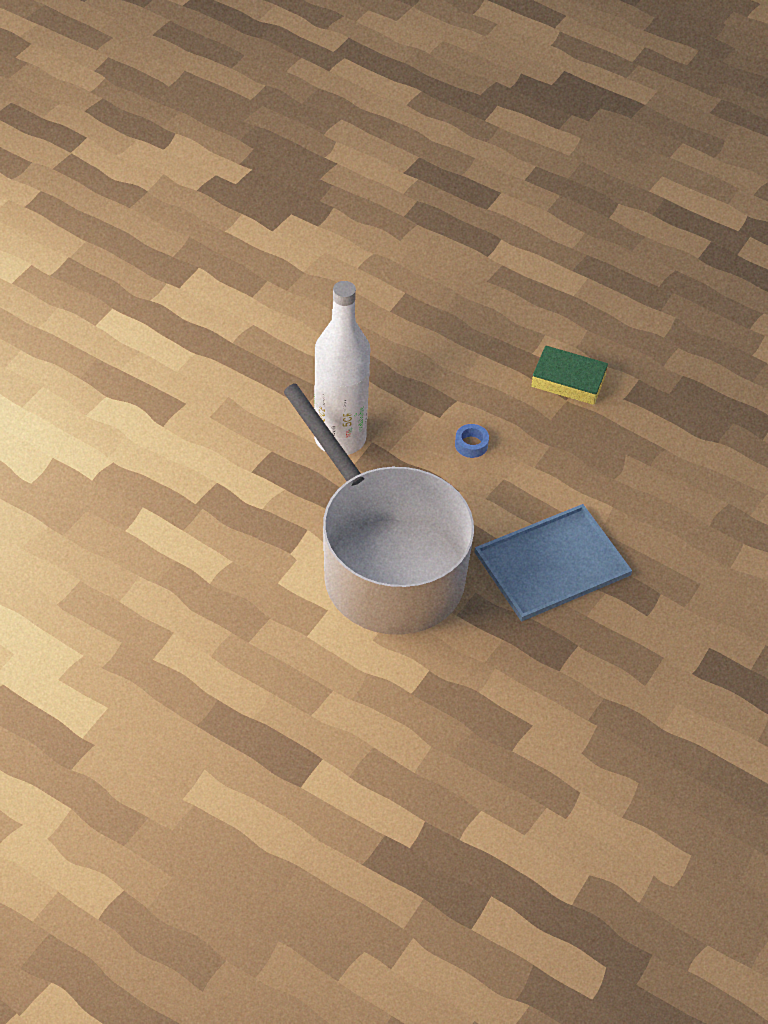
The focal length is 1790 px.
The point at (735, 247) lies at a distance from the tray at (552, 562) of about 0.7 metres.
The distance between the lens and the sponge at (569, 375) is 2.7 metres.
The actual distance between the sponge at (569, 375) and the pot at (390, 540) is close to 0.4 metres.
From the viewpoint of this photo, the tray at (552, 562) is 2.5 metres away.
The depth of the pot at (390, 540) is 2.5 metres.
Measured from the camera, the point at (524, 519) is 2.5 metres away.
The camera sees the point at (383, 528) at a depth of 2.5 metres.
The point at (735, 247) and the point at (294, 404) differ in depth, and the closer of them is the point at (294, 404).
